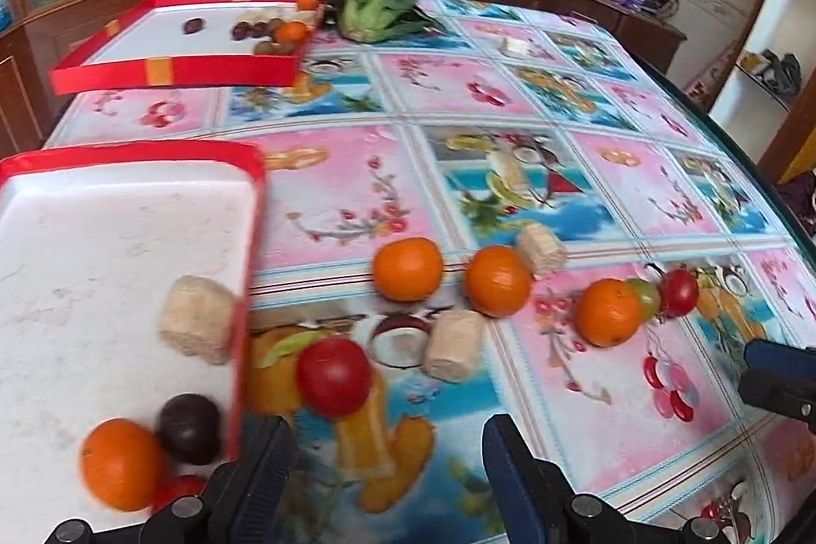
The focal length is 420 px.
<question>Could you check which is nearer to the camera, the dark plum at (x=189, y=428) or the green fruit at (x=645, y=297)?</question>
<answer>The dark plum.</answer>
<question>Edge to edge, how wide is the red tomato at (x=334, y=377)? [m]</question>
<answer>Roughly 0.030 m.</answer>
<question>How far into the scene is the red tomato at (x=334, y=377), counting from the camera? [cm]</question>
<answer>Roughly 15.9 cm.</answer>
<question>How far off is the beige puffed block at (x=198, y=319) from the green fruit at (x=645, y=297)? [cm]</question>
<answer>Roughly 22.5 cm.</answer>
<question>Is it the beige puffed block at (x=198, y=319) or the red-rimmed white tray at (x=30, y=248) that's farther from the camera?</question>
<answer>The red-rimmed white tray.</answer>
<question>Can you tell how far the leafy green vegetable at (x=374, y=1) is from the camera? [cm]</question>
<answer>Roughly 35.5 cm.</answer>
